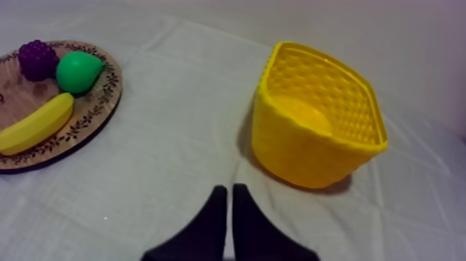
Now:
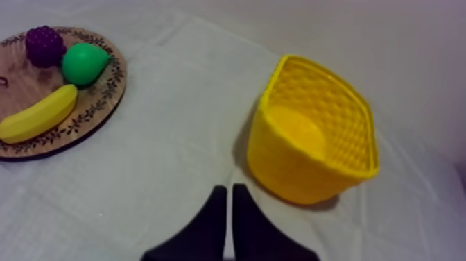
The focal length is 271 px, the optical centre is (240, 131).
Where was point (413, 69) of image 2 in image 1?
[408, 46]
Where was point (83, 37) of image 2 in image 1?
[75, 49]
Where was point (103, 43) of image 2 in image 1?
[96, 52]
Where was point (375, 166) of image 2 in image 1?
[384, 140]
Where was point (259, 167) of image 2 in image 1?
[266, 154]
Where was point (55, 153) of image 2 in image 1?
[55, 160]
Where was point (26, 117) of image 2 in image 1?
[23, 126]
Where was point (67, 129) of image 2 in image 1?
[66, 136]
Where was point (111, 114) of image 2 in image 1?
[109, 118]
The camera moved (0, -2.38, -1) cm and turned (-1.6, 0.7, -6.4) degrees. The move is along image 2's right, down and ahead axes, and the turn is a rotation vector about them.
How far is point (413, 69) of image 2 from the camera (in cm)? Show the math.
Match in image 1: (408, 46)
Lens distortion: too large to triangulate
Depth by eye ≈ 56.1 cm
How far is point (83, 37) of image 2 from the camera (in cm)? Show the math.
Match in image 1: (75, 49)
Lens distortion: too large to triangulate
Depth by eye ≈ 41.5 cm
